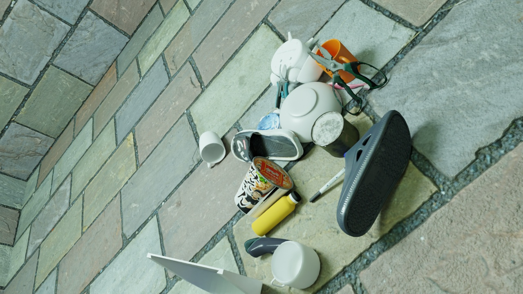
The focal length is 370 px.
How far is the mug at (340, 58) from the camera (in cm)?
95.8
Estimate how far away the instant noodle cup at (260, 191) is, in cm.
96.9
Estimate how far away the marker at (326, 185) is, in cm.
86.6
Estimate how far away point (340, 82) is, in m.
0.90
